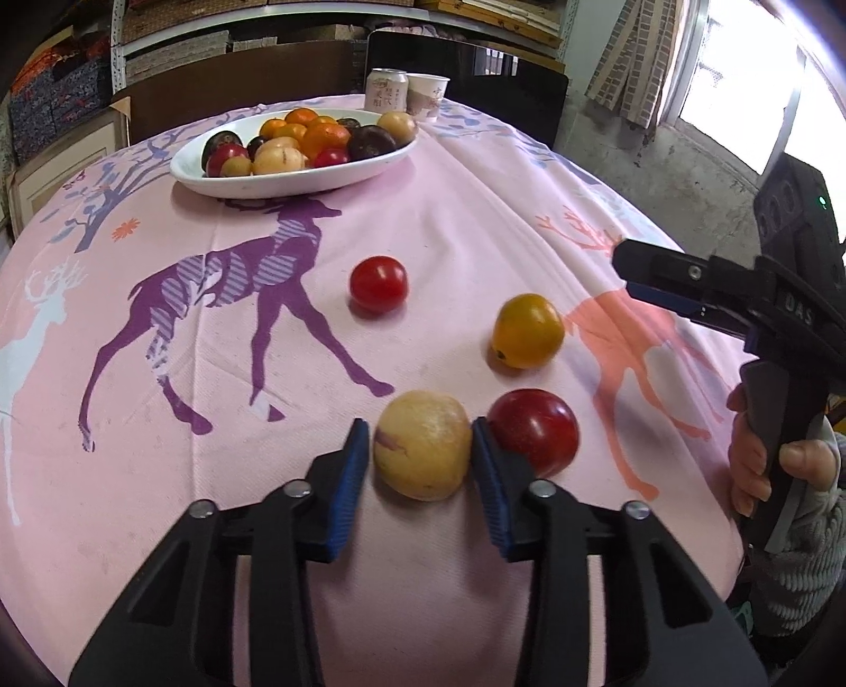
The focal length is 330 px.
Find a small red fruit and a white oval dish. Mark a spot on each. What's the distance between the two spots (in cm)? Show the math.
Small red fruit: at (378, 284), depth ≈ 15.6 cm
White oval dish: at (296, 177), depth ≈ 19.4 cm
Gap across the image ≈ 11.0 cm
Depth gap = 19.4 - 15.6 = 3.8 cm
Straight-line distance = sqrt(gap across the image^2 + depth gap^2) = sqrt(11.0^2 + 3.8^2) = 11.6 cm
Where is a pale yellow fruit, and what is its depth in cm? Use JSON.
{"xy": [423, 445], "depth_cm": 9.2}
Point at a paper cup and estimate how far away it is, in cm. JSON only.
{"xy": [427, 95], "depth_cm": 40.2}
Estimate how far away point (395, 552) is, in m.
0.101
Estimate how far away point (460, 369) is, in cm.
15.7
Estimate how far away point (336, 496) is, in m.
0.075
